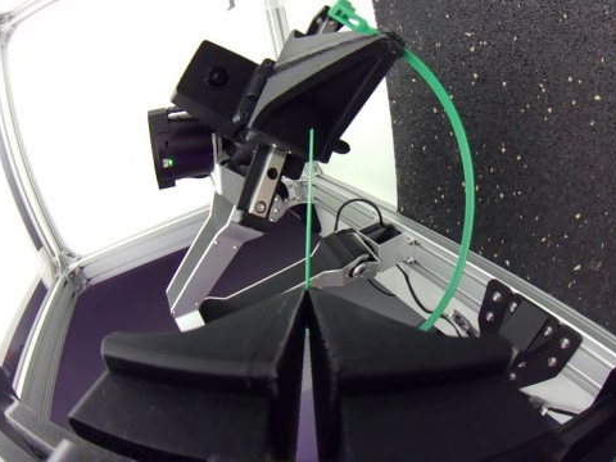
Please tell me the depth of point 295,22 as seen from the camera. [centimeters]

56.3 centimeters.

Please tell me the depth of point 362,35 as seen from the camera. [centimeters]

9.4 centimeters.

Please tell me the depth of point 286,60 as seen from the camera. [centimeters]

13.3 centimeters.

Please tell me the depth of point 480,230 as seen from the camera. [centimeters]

34.6 centimeters.

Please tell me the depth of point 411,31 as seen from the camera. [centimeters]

30.4 centimeters.

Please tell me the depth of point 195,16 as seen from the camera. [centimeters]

52.9 centimeters.

